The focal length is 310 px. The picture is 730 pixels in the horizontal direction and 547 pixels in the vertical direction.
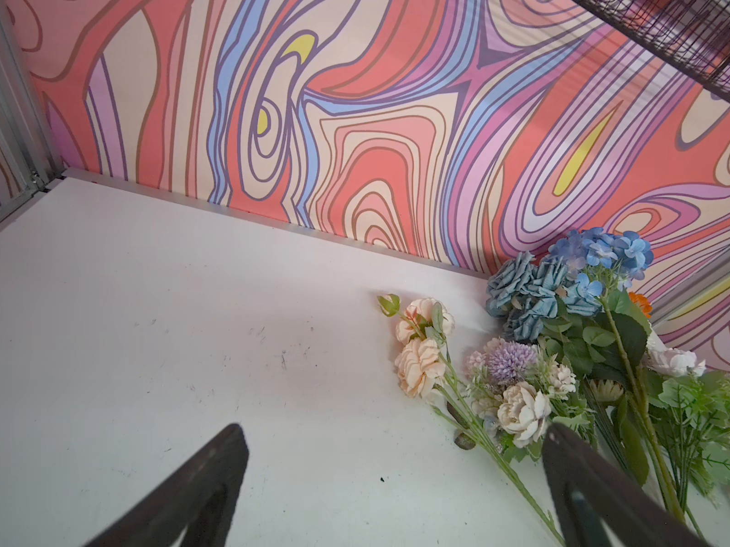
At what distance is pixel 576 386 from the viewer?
348 mm

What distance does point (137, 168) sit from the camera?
47.1 cm

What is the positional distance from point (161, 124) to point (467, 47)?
409mm

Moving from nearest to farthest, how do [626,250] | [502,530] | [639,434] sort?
[502,530] < [639,434] < [626,250]

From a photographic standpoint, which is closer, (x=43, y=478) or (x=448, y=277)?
(x=43, y=478)

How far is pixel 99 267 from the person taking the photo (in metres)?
0.369

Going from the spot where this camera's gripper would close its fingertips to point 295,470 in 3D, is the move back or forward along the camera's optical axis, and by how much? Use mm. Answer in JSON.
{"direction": "forward", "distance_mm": 197}

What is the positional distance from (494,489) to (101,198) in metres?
0.584

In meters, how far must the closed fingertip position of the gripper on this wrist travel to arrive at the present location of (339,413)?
0.261

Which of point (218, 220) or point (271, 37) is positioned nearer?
point (271, 37)

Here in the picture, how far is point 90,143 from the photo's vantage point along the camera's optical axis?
447 mm

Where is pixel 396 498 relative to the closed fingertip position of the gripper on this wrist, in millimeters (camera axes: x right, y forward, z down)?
(23, 204, 156)

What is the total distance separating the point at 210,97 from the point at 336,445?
42.1 cm

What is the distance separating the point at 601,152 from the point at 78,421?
0.705 metres

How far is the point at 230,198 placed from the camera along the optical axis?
1.655 feet

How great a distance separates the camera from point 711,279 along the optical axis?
60.1 centimetres

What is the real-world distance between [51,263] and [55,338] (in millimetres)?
93

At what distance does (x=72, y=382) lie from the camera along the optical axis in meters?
0.292

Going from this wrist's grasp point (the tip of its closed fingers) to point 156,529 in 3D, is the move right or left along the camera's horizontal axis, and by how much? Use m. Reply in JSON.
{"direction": "left", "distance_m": 0.051}

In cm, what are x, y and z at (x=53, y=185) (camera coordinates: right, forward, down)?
(-39.9, 43.4, -10.7)

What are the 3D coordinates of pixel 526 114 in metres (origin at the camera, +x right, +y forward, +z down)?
(0.235, 0.422, -0.216)

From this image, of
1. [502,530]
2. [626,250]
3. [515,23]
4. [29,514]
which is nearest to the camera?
[29,514]

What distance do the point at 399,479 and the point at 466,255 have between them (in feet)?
1.312

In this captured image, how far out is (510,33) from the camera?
360mm

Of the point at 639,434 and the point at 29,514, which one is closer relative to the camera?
the point at 29,514

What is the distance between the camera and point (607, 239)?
45.6 cm

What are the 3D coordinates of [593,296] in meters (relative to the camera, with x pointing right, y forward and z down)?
(0.350, 0.437, 0.033)
